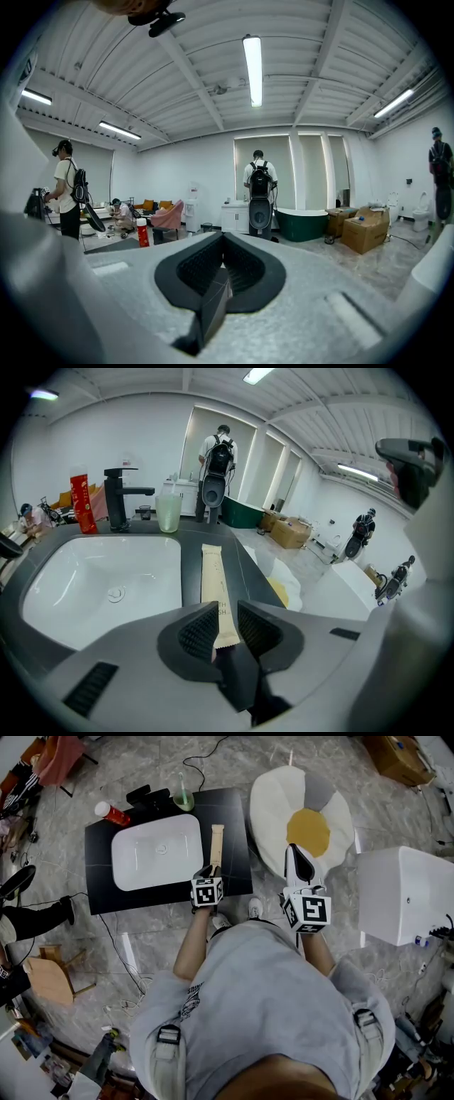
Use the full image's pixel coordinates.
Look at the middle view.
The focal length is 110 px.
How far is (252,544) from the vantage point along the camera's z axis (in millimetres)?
2158

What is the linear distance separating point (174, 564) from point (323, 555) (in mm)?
4207

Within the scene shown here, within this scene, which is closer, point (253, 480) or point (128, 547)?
point (128, 547)

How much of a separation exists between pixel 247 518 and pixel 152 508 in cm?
229.6

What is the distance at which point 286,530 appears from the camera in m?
2.271

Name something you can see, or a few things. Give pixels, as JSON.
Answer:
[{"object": "long tan paper packet", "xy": [211, 584]}, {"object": "black faucet", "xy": [119, 497]}]

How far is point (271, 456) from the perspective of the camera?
7.653 ft

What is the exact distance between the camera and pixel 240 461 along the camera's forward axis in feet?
7.534

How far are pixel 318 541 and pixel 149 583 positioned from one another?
17.429 feet

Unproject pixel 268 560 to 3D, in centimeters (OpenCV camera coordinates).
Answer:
(47.4, 12.3, 120.4)

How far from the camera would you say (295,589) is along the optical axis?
0.944 m

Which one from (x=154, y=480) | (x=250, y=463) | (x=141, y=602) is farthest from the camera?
(x=250, y=463)

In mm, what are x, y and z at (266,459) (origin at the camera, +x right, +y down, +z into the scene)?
(1065, -2507, 2355)

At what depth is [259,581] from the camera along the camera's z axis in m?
0.231

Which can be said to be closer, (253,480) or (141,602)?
(141,602)

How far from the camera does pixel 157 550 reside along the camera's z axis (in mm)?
232

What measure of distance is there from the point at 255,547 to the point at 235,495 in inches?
67.57

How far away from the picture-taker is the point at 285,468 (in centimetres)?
265.8
